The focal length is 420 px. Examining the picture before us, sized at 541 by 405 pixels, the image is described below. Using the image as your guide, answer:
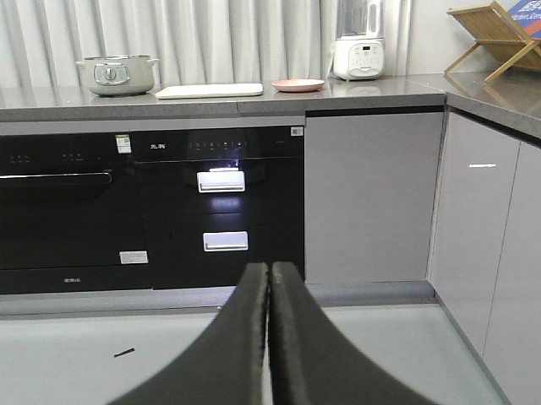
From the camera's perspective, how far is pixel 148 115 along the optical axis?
137.7 centimetres

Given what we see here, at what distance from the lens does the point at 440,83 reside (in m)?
1.594

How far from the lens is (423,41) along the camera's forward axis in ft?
6.251

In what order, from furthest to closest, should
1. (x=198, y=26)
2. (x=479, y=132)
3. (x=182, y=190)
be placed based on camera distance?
(x=198, y=26)
(x=182, y=190)
(x=479, y=132)

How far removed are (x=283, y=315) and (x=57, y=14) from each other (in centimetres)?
216.7

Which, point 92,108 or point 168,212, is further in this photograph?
point 168,212

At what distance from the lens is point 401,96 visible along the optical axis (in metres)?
1.364

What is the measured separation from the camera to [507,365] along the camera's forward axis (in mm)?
1073

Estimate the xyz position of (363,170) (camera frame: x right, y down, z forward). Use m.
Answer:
(0.321, -0.068, 1.461)

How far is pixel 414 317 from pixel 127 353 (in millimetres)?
1037

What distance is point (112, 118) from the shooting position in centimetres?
139.0

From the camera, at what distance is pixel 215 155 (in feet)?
4.724

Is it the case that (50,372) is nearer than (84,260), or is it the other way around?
(50,372)

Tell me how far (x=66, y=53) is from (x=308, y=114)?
1.240 metres

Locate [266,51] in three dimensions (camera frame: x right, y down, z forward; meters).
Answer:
(-0.019, -0.639, 1.934)

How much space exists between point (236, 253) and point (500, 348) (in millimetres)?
886

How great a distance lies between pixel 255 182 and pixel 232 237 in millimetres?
235

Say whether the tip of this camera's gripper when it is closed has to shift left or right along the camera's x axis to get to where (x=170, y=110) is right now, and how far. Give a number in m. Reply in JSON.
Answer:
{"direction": "left", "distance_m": 0.328}

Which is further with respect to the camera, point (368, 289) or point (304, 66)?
point (304, 66)

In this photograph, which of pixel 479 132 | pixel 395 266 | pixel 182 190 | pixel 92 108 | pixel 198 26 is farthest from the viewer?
pixel 198 26

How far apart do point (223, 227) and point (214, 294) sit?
0.970 feet

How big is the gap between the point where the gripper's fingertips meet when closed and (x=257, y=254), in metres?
1.477

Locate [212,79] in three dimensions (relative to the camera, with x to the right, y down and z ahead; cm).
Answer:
(-27.2, -51.5, 196.3)

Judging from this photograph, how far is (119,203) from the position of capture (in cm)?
149.2

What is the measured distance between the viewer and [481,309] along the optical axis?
1206 mm

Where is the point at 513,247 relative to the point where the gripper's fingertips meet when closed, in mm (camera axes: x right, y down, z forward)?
(583, 110, 899)

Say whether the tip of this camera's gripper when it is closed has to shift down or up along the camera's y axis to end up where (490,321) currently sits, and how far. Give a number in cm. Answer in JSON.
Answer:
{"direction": "down", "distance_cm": 32.8}
